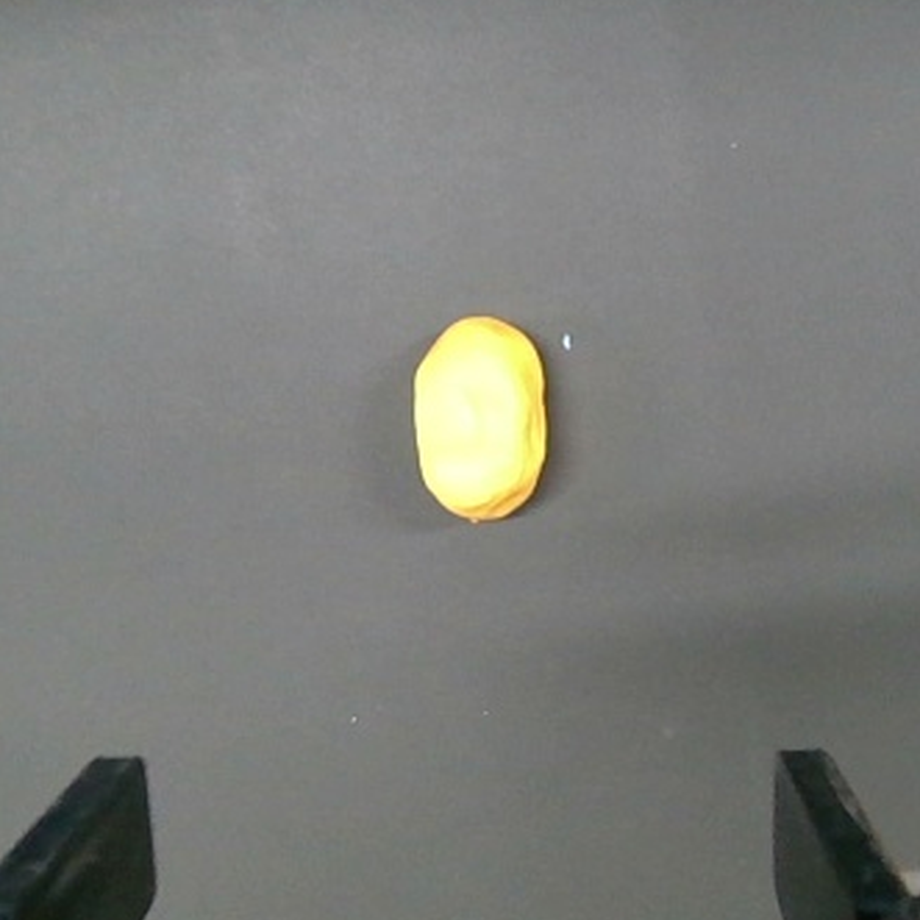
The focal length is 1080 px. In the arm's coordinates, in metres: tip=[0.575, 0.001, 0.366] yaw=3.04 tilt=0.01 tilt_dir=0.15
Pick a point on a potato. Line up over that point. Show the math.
Potato: at (479, 418)
Going straight down, the gripper lands at: (522, 489)
Offset right in the image ≈ -0.018 m
Offset up in the image ≈ 0.033 m
Image right, in the arm's axes = (cos(yaw), sin(yaw)) = (cos(3.04), sin(3.04)) = (-0.995, 0.101)
Image up, in the arm's axes = (-sin(yaw), cos(yaw)) = (-0.101, -0.995)
Move = offset right × image right + offset up × image up = -0.018 × (-0.995, 0.101) + 0.033 × (-0.101, -0.995) = (0.015, -0.035) m
Goal = tip + move = (0.575, 0.001) + (0.015, -0.035) = (0.590, -0.034) m
Length of the move = √(0.015² + (-0.035)²) = 0.038 m
Lined up to begin with (within 0.02 m)? 0.038 ≥ 0.02, so no
